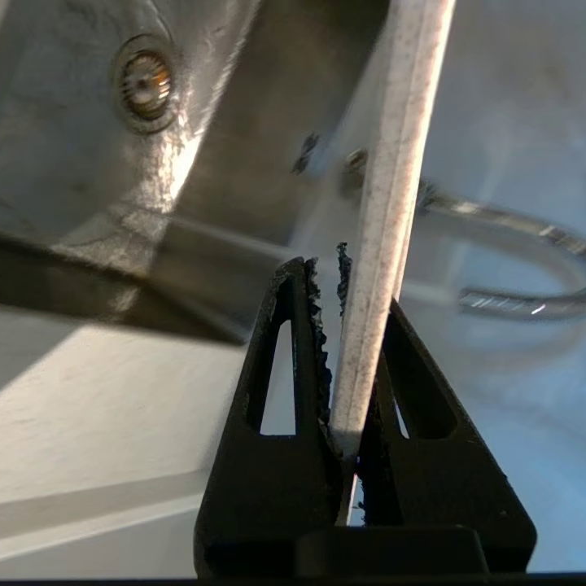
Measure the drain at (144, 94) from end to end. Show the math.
Actual size ≈ 11.0 cm
Edge pixels: (138, 36), (149, 132)
Size in the image = √((149 − 138)² + (132 − 36)²) = 97 px
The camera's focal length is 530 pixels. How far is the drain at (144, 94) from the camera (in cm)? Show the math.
Distance from the camera = focal length × actual size / size in the image = 530 × 11.0 / 97 = 60.1 cm
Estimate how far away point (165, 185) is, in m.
0.71
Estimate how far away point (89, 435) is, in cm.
47.0
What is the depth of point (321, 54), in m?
0.68
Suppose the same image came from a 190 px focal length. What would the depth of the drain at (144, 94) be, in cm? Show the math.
Distance from the camera = focal length × actual size / size in the image = 190 × 11.0 / 97 = 21.5 cm
